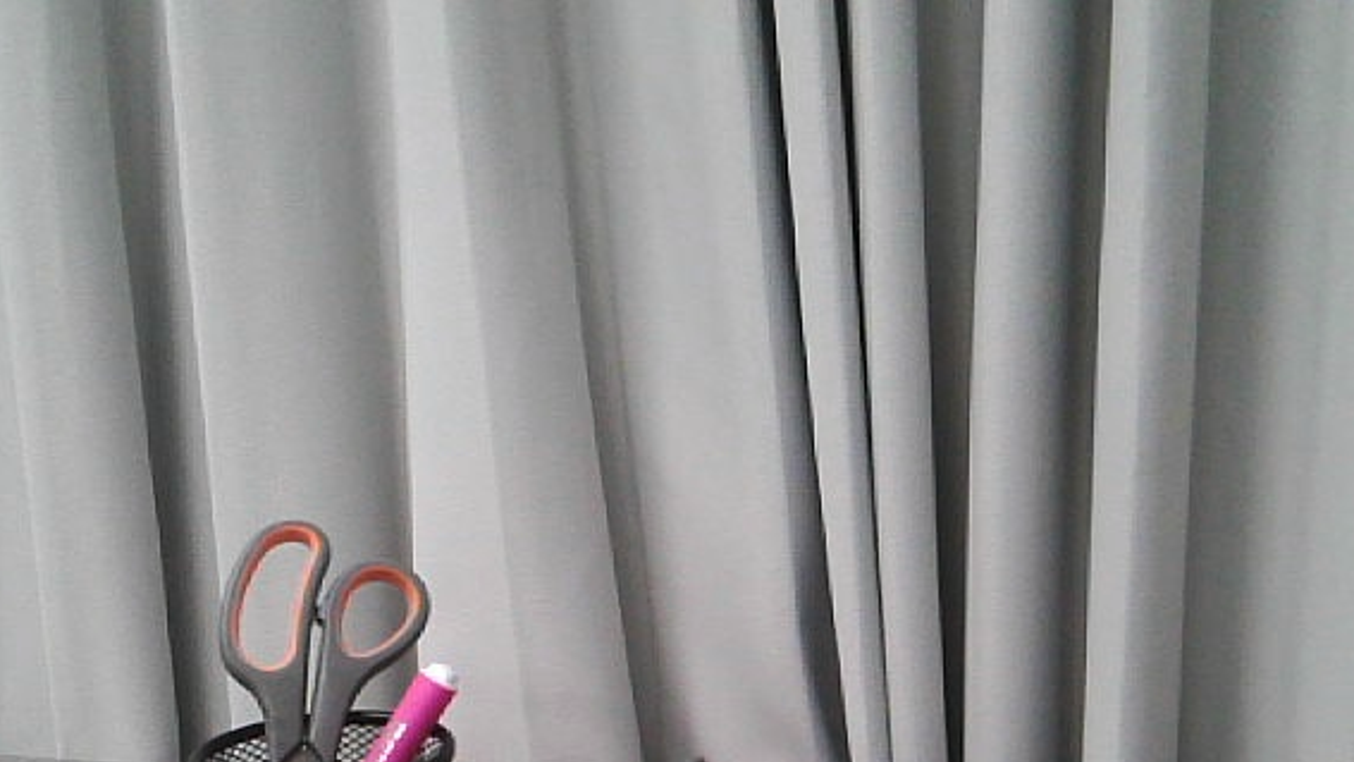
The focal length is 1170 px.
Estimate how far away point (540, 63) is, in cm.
61.6
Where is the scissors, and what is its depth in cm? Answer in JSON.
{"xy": [302, 739], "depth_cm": 44.6}
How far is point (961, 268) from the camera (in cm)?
60.7
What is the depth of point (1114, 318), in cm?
57.0
